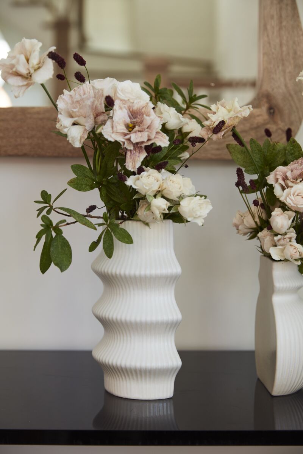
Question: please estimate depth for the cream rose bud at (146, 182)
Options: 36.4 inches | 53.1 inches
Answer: 36.4 inches

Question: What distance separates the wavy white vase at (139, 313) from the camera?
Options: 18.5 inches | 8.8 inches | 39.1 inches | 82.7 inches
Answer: 39.1 inches

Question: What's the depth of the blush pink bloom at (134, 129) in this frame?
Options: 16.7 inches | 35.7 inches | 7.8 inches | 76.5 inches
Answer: 35.7 inches

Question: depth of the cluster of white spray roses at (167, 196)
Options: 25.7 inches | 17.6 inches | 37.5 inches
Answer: 37.5 inches

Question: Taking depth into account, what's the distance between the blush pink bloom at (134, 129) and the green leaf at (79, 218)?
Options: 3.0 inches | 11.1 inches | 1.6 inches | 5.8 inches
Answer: 5.8 inches

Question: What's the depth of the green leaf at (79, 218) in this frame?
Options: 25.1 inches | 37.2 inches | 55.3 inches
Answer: 37.2 inches

